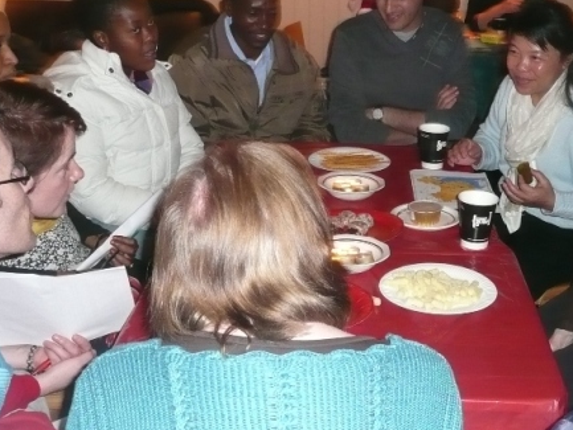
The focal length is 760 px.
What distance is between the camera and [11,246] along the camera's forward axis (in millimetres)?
1483

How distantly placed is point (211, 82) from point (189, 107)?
161mm

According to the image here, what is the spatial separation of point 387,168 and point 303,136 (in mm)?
812

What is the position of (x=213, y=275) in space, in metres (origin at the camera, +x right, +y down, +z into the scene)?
(-0.10, 0.08, 1.07)

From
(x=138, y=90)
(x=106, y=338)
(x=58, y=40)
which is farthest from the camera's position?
(x=58, y=40)

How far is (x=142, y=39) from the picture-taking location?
262 cm

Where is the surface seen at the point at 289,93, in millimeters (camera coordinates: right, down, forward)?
(15, -534, 3343)

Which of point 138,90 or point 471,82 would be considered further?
point 471,82

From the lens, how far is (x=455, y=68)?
3.40 meters

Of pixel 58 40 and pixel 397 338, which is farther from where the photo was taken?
pixel 58 40

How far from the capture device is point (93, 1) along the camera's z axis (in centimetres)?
259

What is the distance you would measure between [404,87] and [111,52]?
53.9 inches

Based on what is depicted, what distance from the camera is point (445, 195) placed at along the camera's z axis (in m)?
2.36

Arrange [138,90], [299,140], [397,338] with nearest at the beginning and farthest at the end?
[397,338] < [138,90] < [299,140]

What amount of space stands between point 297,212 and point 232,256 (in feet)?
0.36

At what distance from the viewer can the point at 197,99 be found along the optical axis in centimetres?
333

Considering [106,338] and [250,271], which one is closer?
[250,271]

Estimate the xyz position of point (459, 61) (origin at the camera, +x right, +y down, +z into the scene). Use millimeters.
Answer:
(790, -701, 3389)

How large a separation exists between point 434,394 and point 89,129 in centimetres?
181

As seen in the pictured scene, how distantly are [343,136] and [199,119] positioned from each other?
2.09 feet

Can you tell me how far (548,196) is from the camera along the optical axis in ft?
7.55

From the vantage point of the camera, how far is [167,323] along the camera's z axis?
109cm

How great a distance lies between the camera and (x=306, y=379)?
91 cm
